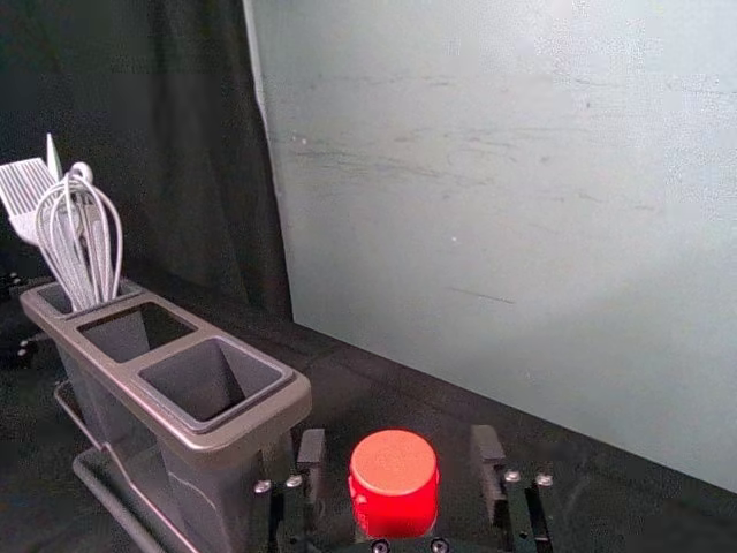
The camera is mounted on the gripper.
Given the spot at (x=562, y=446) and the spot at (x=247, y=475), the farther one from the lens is the spot at (x=562, y=446).
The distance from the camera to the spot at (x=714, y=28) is 18.4 inches.
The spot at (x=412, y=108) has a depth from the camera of 27.7 inches.
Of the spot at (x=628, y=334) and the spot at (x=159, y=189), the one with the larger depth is the spot at (x=159, y=189).
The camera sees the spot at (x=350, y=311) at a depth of 37.6 inches.
